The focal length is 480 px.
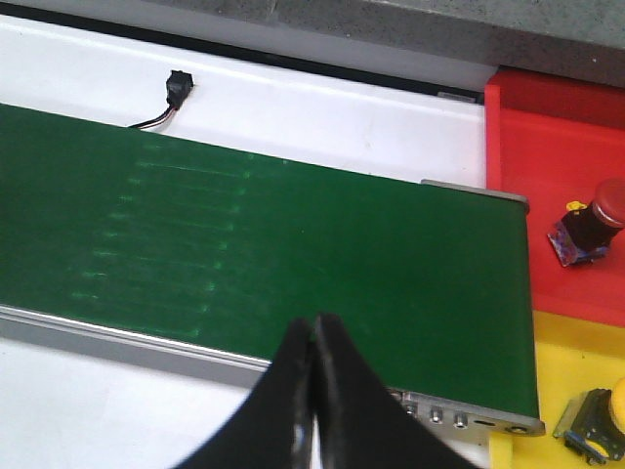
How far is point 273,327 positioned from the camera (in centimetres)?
28.5

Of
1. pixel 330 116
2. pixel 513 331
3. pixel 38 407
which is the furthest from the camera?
pixel 330 116

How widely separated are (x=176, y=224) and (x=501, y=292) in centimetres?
21.4

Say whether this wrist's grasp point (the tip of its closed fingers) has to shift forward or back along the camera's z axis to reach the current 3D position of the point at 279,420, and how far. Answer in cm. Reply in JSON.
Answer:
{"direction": "back", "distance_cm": 4.5}

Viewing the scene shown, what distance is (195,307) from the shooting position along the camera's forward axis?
28.8 cm

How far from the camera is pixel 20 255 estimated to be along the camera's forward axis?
29.9 centimetres

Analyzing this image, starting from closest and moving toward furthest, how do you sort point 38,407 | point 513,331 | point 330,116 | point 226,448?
point 226,448, point 513,331, point 38,407, point 330,116

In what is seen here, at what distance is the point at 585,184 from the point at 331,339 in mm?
434

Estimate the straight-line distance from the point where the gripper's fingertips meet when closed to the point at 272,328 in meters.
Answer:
0.172

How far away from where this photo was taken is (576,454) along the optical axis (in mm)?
323

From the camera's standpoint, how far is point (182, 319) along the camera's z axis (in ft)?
0.932

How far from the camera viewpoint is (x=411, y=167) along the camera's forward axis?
1.460ft

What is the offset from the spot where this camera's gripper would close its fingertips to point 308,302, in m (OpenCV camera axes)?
(-0.004, 0.017, 0.178)

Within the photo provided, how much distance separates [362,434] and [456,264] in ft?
0.863

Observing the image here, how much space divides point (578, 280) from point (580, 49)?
197mm

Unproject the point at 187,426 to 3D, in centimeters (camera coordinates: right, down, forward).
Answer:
(-8.0, 13.3, 31.7)

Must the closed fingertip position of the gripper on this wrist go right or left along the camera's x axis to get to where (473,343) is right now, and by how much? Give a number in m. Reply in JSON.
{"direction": "right", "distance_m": 0.094}

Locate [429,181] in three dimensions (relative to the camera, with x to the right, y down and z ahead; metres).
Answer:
(0.087, -0.030, 0.349)

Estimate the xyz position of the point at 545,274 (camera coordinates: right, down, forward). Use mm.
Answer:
(191, 41, 393)

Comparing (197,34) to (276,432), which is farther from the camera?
(197,34)

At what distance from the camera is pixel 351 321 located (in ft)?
0.951

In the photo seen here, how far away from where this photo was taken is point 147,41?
518 millimetres

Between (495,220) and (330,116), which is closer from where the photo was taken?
(495,220)

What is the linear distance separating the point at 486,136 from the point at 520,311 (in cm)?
18.6

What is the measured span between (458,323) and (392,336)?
4.3 centimetres

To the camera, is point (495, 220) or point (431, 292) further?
point (495, 220)

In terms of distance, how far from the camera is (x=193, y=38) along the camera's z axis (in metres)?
0.510
